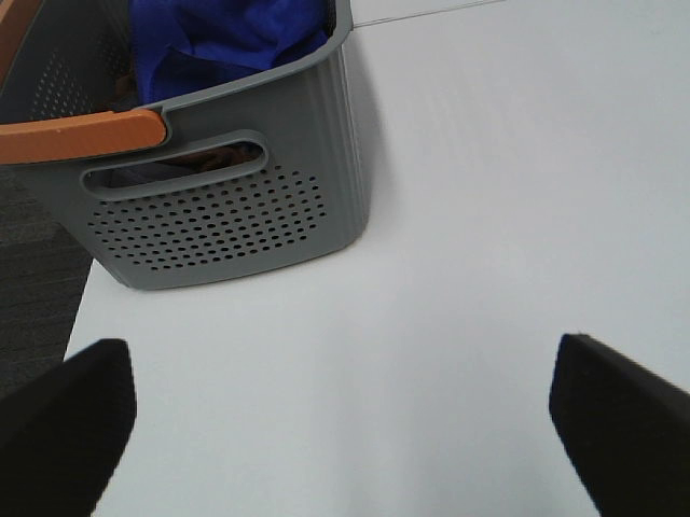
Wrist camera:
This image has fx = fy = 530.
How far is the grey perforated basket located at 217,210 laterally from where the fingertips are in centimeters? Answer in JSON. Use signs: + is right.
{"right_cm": -8.7}
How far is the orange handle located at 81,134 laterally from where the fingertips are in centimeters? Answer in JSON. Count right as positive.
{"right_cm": -14.7}
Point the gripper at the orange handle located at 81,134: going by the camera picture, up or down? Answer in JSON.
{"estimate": "up"}
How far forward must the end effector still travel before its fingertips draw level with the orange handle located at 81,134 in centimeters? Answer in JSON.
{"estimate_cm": 20.9}
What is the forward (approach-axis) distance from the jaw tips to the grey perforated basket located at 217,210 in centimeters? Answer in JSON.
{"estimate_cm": 26.4}
